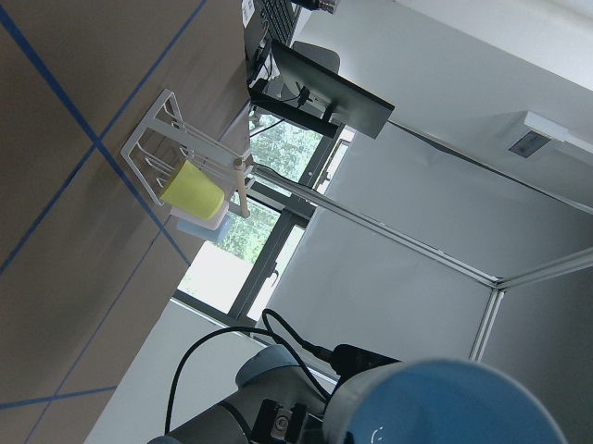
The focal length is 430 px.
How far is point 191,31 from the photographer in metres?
0.686

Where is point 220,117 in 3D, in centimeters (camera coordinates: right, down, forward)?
(-17.5, -24.6, 99.1)

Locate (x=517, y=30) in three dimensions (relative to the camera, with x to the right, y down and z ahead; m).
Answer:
(1.097, -0.965, 2.135)

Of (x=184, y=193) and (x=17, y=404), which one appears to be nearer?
(x=184, y=193)

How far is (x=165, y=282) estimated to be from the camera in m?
1.180

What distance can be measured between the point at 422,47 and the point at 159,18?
205.4 cm

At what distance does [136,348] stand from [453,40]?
2043 mm

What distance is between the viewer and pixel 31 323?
25.07 inches

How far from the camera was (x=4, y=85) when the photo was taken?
1.325 ft

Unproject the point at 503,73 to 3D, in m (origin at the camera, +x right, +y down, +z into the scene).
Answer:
(1.071, -0.785, 2.231)

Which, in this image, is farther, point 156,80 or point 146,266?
point 146,266

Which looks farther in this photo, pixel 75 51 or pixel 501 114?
pixel 501 114

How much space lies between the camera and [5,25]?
37.6 centimetres

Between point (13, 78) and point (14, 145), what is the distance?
0.075 meters

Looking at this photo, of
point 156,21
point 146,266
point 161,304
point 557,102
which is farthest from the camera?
point 557,102

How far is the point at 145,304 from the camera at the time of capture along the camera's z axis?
1105 mm

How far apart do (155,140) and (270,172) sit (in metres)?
0.716

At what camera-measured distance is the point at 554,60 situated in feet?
6.904

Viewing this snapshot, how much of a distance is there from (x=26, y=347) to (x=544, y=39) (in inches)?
97.22

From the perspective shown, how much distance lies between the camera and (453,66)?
91.90 inches

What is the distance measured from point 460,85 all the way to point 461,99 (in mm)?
110

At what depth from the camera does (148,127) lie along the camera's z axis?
2.189ft

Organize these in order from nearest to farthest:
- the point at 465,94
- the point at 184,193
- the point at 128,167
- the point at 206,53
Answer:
1. the point at 184,193
2. the point at 128,167
3. the point at 206,53
4. the point at 465,94
